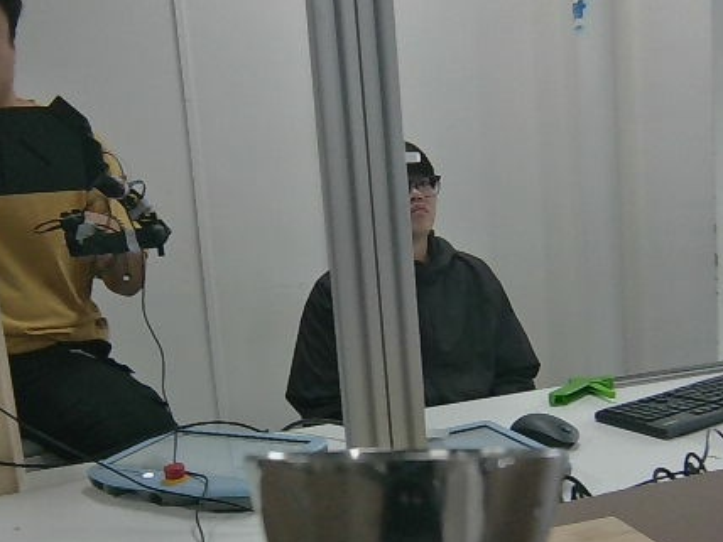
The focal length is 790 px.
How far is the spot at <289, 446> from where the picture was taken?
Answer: 1.144 m.
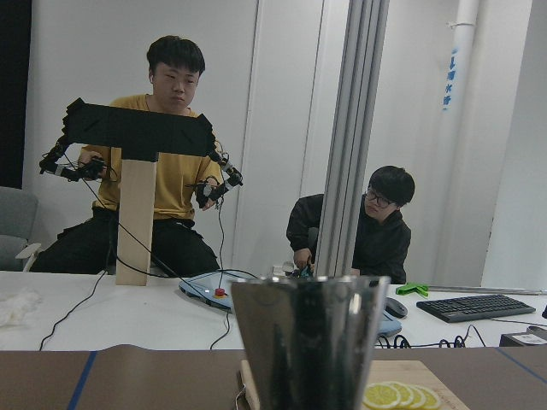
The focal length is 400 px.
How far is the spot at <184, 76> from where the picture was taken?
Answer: 1.390 m.
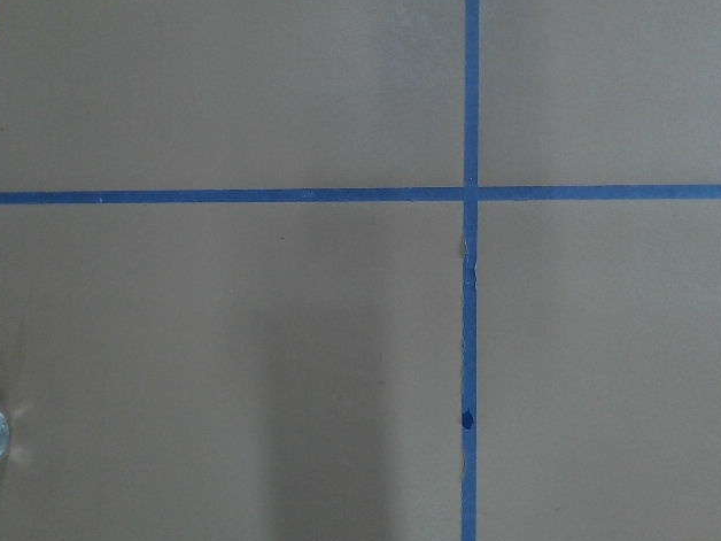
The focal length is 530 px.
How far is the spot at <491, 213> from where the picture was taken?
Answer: 0.384 m.
